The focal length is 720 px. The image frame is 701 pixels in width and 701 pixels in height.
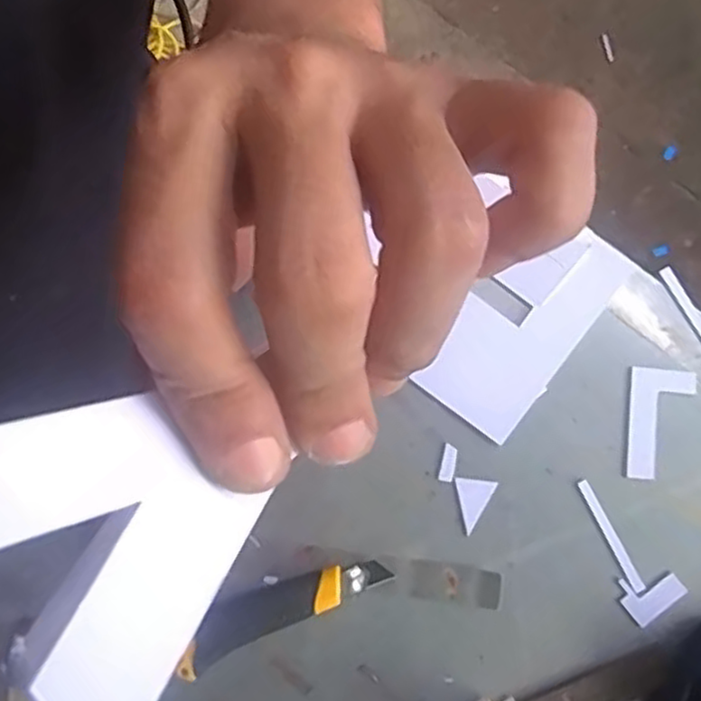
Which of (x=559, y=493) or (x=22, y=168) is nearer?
(x=22, y=168)

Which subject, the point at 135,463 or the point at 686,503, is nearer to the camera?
the point at 135,463

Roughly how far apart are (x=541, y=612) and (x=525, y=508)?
75 mm

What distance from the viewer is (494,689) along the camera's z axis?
51.9cm

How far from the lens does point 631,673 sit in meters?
0.516

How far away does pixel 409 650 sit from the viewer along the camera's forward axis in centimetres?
52.3

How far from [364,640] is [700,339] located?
33.7cm

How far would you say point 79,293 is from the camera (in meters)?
0.307

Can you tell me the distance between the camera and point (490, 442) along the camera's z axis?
0.542 m

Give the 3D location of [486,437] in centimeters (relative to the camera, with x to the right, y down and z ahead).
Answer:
(10.2, 6.6, 54.2)

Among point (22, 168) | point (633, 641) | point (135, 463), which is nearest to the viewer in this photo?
point (135, 463)

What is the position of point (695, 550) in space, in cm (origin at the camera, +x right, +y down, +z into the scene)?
(25.2, 14.7, 52.7)

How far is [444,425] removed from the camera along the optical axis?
1.784 feet

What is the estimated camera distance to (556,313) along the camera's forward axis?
54.6cm

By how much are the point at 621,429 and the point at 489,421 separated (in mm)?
100

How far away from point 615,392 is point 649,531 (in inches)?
4.11

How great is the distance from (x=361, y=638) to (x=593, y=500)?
0.652 feet

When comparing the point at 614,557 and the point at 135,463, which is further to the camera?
the point at 614,557

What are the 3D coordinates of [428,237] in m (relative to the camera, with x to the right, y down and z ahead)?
(0.013, -0.019, 0.122)

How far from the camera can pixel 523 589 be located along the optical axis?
20.68 inches

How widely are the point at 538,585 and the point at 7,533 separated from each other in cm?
46.4

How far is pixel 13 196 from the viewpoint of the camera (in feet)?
0.839

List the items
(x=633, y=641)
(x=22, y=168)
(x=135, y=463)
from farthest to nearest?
(x=633, y=641)
(x=22, y=168)
(x=135, y=463)
